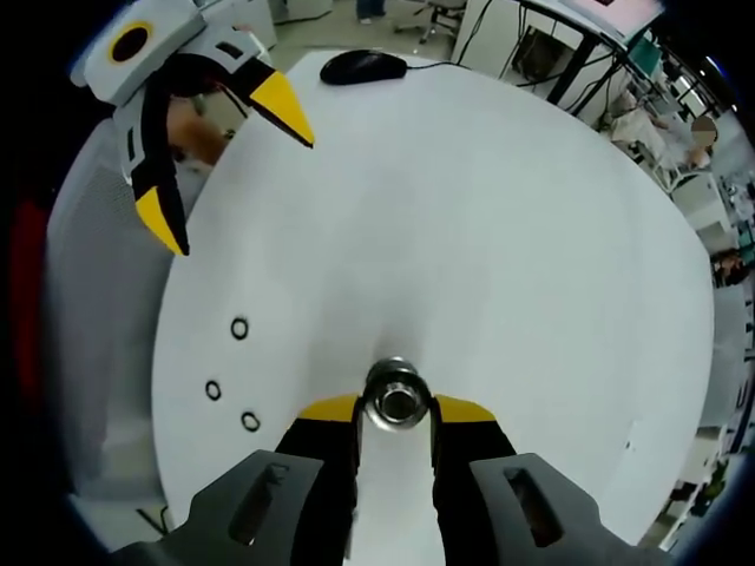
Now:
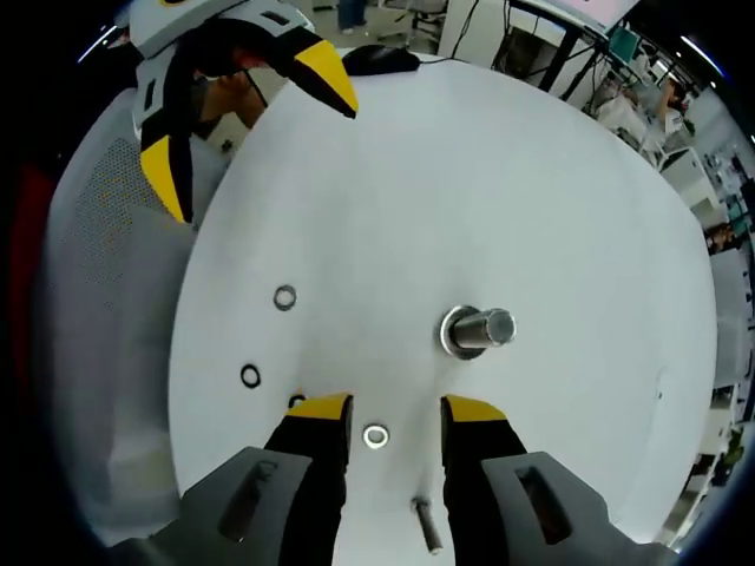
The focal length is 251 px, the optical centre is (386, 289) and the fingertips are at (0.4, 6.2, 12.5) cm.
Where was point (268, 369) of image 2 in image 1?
[227, 385]
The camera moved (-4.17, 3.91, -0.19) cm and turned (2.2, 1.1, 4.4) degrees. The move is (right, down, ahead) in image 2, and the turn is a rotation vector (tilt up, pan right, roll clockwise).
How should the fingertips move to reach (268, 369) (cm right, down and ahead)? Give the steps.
Same point in image 1: (227, 385)
Lens distortion: too large to triangulate
Depth ≈ 16.2 cm
Right of the camera ≈ -8.6 cm
Down from the camera ≈ 5.9 cm
From the fingertips = (right, down, depth) − fingertips = (-8.6, 5.9, 16.2) − (0.4, 6.2, 12.5) = (-9.0, -0.3, 3.7) cm
Would closing now pinch that exact spot? no
